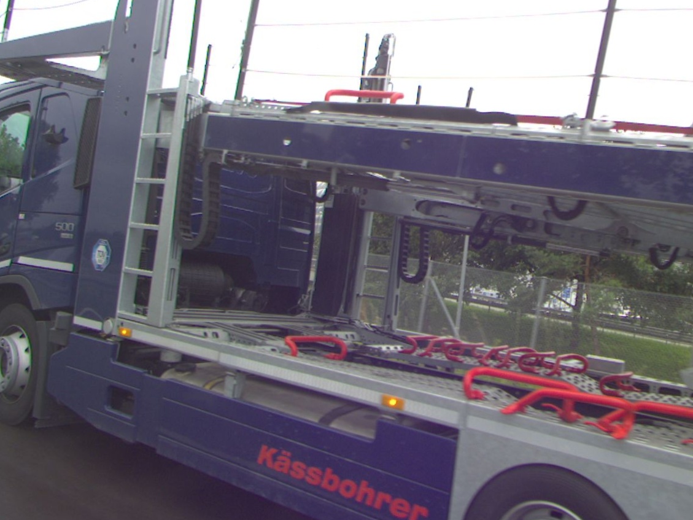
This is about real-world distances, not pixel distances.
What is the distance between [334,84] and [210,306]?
74.0 inches

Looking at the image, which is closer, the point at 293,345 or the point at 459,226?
the point at 293,345

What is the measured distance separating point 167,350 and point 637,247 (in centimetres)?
334

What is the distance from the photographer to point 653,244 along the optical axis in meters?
4.27

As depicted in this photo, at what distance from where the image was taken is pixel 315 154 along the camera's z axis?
308cm

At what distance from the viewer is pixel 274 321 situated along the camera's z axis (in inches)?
226

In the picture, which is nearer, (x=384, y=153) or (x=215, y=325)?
(x=384, y=153)

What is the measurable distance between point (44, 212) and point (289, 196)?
1772mm

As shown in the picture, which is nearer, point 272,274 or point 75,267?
point 75,267

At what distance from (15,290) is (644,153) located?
4.75m

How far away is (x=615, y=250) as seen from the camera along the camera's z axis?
14.6 ft

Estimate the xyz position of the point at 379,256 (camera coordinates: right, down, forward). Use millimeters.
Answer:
(321, -28, 5727)

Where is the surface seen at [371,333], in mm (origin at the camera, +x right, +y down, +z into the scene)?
(238, 642, 5532)

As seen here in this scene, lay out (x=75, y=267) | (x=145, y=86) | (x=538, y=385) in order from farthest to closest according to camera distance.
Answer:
(x=145, y=86) → (x=75, y=267) → (x=538, y=385)

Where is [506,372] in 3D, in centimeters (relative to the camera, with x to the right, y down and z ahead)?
(119, 80, 437)

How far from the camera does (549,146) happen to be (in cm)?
236

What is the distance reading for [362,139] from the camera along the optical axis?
299 centimetres

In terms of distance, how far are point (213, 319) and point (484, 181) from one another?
7.94 feet

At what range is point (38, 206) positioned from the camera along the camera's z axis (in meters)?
4.94

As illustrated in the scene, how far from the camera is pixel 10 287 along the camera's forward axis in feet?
16.8

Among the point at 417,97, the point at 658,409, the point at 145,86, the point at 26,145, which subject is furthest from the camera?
the point at 145,86

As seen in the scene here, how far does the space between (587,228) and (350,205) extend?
223cm

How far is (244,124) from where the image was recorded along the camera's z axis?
12.4ft
